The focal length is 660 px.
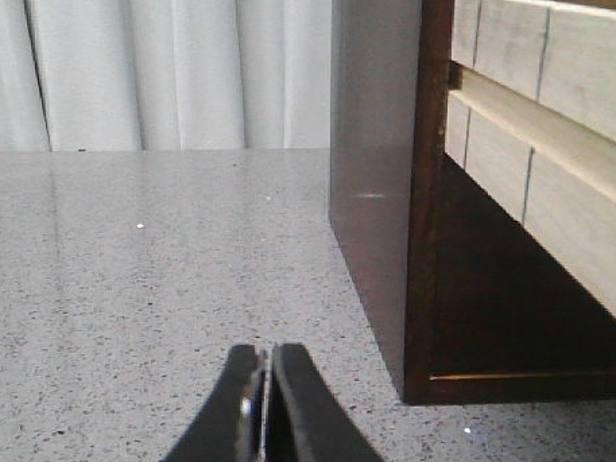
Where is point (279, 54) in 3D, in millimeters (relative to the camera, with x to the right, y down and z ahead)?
(-32, -198, 735)

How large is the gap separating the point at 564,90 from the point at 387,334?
0.573 feet

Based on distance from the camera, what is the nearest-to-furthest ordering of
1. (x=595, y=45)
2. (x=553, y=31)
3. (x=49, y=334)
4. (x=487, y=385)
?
(x=595, y=45) → (x=553, y=31) → (x=487, y=385) → (x=49, y=334)

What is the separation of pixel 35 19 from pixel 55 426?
1.816ft

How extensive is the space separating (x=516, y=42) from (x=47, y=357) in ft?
0.877

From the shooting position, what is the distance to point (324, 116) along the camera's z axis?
0.750 metres

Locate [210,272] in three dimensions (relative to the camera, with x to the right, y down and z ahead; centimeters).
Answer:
(-6.4, 2.8, 43.6)

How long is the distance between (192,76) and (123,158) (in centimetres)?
11.9

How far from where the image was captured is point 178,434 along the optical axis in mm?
281

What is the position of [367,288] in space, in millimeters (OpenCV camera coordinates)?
(32, 32, 369)

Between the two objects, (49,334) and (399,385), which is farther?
(49,334)

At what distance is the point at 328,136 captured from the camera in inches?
29.91

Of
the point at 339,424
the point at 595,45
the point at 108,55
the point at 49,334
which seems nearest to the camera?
the point at 339,424

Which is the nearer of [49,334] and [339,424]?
[339,424]

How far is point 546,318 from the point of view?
292 mm

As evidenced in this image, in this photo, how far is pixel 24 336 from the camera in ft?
1.172

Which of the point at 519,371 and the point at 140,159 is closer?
the point at 519,371

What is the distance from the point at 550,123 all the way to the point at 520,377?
0.487 feet

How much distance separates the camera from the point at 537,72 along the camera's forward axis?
0.185 m

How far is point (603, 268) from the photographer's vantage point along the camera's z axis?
0.156m

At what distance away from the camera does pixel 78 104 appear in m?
0.732

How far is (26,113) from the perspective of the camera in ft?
2.407

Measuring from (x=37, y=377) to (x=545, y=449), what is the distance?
0.230m
